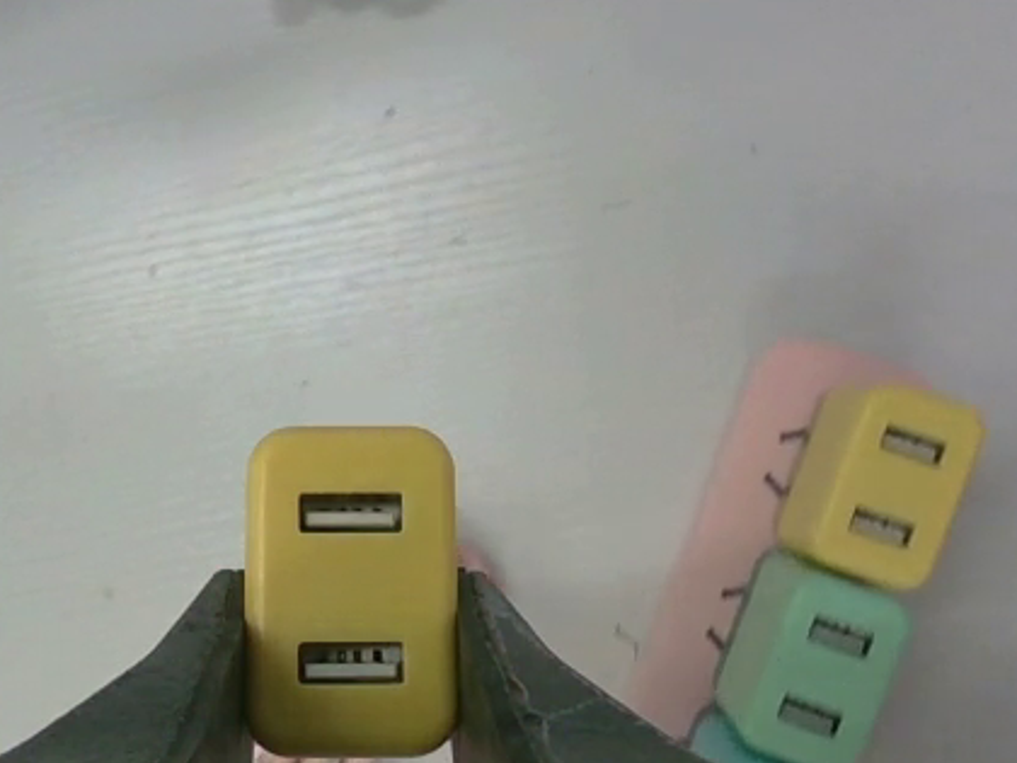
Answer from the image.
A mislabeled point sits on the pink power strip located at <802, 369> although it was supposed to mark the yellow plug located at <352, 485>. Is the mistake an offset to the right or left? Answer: right
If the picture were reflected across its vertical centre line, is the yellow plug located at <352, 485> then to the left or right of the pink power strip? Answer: right
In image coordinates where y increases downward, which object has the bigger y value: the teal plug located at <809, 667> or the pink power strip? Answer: the teal plug
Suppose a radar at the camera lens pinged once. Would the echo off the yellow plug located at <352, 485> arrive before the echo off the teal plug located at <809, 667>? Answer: yes
